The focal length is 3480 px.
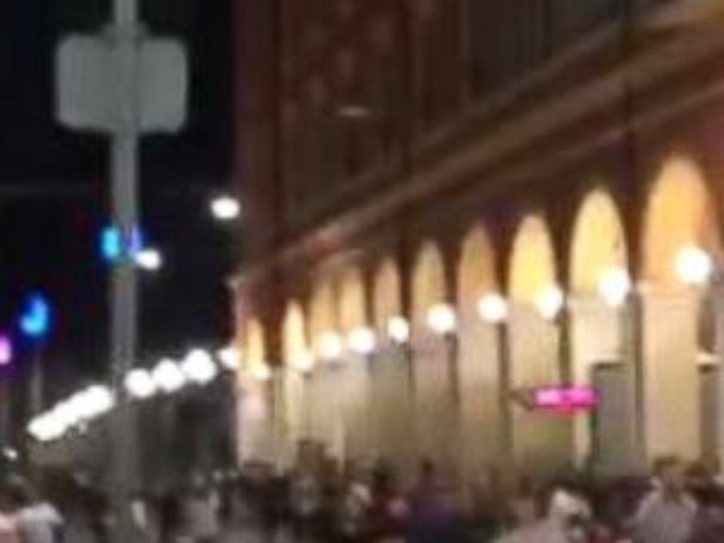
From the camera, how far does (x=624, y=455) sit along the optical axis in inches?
1719

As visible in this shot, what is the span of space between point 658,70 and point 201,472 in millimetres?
29627

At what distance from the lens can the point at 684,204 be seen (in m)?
43.2

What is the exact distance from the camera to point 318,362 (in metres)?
72.2

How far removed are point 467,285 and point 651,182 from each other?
43.9 ft

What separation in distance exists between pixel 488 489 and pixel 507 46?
9552mm

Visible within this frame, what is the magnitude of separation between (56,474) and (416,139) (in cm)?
2947

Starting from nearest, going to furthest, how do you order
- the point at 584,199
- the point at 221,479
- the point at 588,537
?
the point at 588,537 < the point at 584,199 < the point at 221,479

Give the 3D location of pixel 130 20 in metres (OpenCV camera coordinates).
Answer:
(-0.64, -0.69, 9.65)

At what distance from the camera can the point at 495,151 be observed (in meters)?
54.1

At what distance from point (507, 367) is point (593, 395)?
27.3 ft

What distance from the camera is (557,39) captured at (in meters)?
50.5

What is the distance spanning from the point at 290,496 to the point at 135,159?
51.8 meters

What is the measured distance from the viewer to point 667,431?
4345cm

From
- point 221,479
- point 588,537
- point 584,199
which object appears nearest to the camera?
point 588,537

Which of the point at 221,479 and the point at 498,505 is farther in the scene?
the point at 221,479

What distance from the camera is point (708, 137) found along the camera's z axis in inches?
1614

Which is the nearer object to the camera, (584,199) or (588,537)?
(588,537)

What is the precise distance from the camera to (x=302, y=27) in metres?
79.3

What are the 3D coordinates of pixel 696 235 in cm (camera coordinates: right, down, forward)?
(409, -44, 4283)

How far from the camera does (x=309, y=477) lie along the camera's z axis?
203 feet

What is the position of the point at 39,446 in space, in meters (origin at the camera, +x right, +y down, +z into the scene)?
(-7.33, 3.96, 78.75)
